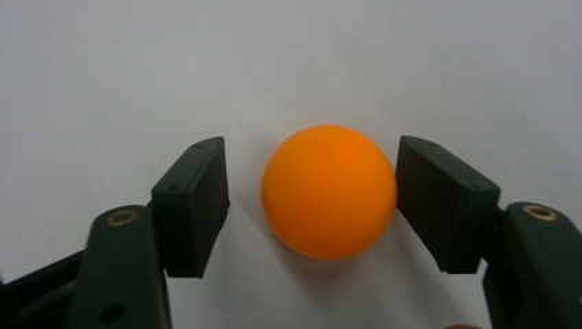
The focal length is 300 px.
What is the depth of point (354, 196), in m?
0.075
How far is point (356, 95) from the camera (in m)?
0.121
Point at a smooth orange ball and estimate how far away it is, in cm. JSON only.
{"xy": [328, 193], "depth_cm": 7.4}
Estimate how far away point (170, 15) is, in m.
0.135
